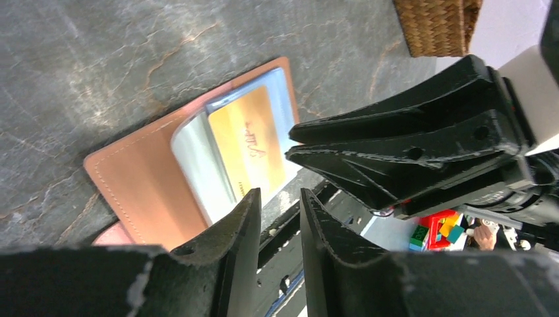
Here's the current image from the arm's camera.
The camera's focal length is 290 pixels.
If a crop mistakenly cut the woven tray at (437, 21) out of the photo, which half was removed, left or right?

Right.

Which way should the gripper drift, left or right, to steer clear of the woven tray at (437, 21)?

Left.

